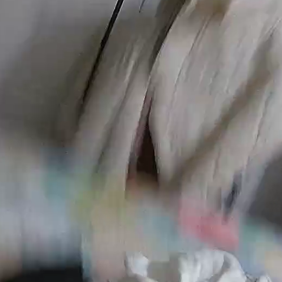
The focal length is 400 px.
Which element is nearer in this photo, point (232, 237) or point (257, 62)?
point (232, 237)

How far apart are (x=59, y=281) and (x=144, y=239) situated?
21.5cm

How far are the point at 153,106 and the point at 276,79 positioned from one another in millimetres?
323

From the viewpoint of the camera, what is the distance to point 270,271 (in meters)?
0.670

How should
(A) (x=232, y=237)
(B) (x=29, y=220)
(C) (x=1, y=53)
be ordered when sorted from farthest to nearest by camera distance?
(C) (x=1, y=53)
(A) (x=232, y=237)
(B) (x=29, y=220)

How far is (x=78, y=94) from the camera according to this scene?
121.3 centimetres

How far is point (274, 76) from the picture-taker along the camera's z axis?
0.983 m

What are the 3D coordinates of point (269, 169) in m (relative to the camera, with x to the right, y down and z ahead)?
(0.460, 0.098, 1.409)

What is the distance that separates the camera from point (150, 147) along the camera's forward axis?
1096 mm

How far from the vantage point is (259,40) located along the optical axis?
39.97 inches

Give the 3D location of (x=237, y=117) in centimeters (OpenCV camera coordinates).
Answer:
(24.0, -6.1, 100.4)

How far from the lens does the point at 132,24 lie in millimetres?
1088

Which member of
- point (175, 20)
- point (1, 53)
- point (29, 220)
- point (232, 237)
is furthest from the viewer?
point (1, 53)

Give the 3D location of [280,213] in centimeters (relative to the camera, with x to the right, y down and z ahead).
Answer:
(51.2, 26.5, 141.7)

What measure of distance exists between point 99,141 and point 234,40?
1.444 feet

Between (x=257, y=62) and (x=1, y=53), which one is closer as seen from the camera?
(x=257, y=62)

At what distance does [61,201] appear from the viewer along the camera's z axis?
683mm

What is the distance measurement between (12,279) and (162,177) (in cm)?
69.6

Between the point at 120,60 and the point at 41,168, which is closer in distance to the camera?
the point at 41,168

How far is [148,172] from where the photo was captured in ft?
3.638

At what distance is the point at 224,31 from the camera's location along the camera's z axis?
3.349 ft

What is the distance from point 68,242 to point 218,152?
21.24 inches

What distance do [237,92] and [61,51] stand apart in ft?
2.165
